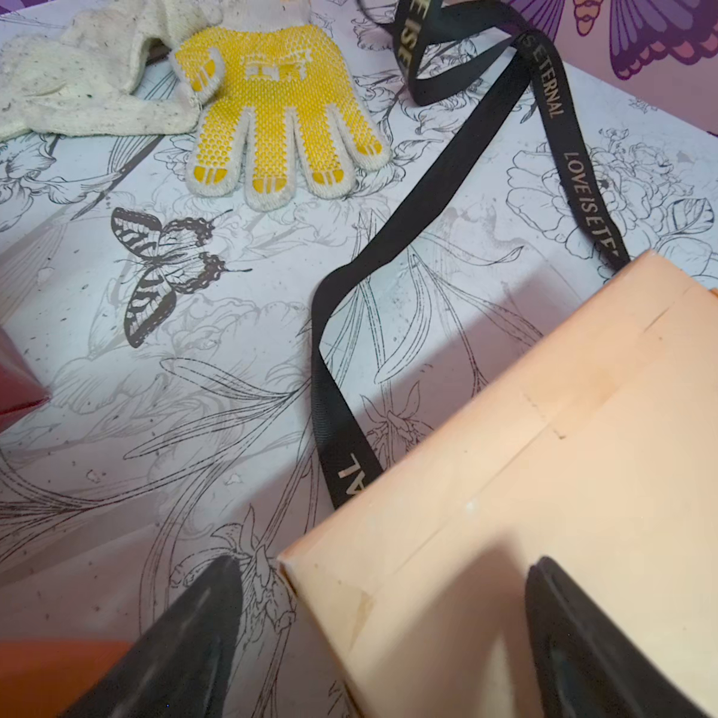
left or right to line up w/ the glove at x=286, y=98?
left

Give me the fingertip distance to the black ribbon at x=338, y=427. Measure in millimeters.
about 84mm

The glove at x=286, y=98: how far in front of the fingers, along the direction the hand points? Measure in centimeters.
about 26cm

